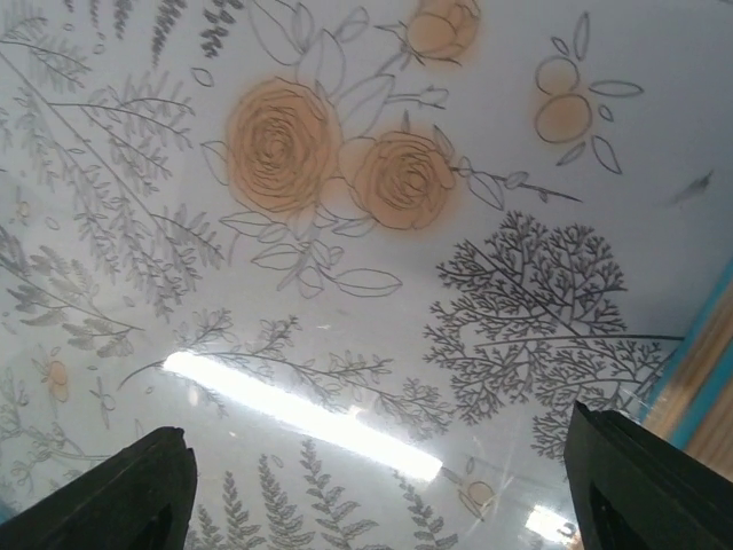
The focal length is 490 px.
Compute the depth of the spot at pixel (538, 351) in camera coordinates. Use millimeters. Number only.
127

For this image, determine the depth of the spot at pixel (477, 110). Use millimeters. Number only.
125

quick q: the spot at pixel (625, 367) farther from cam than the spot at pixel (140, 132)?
No

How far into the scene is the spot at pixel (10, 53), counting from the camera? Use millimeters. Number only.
187

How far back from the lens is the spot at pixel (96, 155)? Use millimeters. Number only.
177

